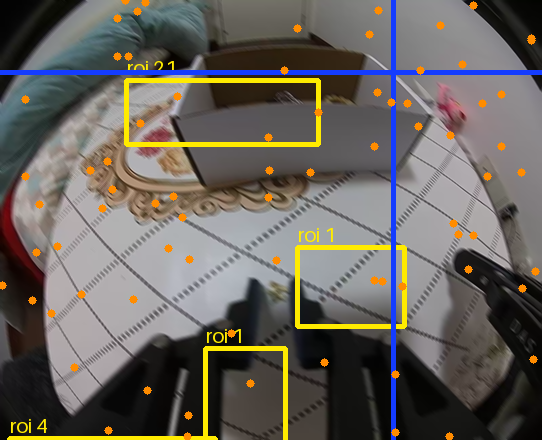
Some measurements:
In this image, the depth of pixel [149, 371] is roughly 0.049 m.
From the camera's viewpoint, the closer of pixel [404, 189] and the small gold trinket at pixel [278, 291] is the small gold trinket at pixel [278, 291].
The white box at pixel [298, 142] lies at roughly 0.130 m from the camera.
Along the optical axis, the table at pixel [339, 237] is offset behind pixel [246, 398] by 0.043 m.
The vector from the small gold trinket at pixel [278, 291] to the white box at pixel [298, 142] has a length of 0.099 m.
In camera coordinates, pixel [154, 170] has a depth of 0.173 m.
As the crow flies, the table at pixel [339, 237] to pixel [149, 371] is 0.138 m.
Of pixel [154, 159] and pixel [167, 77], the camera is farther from pixel [167, 77].
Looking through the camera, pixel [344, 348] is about 0.064 m away.
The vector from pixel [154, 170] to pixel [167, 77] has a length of 0.249 m.
